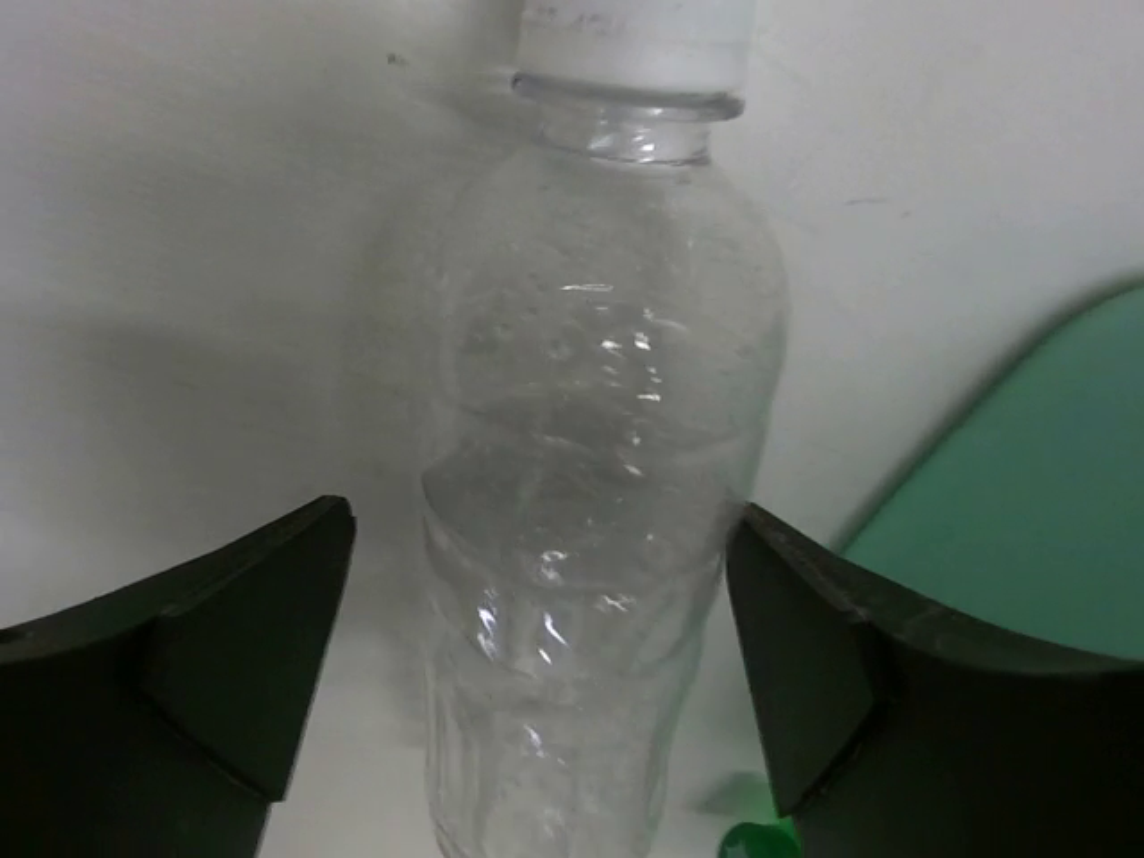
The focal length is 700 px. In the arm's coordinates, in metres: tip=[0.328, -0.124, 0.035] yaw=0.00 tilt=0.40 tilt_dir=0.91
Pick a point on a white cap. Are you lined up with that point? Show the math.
White cap: at (635, 43)
Going straight down, the gripper lands at: (525, 491)
Error right in the picture ≈ 0.023 m
Error up in the picture ≈ 0.086 m
Picture right, in the arm's axes = (cos(yaw), sin(yaw)) = (cos(0.00), sin(0.00)) = (1.000, 0.000)
Picture up, in the arm's axes = (-sin(yaw), cos(yaw)) = (0.000, 1.000)
Move = error right · picture right + error up · picture up = 0.023 · (1.000, 0.000) + 0.086 · (0.000, 1.000) = (0.023, 0.086) m
Target = tip + move = (0.328, -0.124) + (0.023, 0.086) = (0.351, -0.038) m
Length of the move = √(0.023² + 0.086²) = 0.089 m
Lined up (within 0.02 m)? 0.089 ≥ 0.02, so no
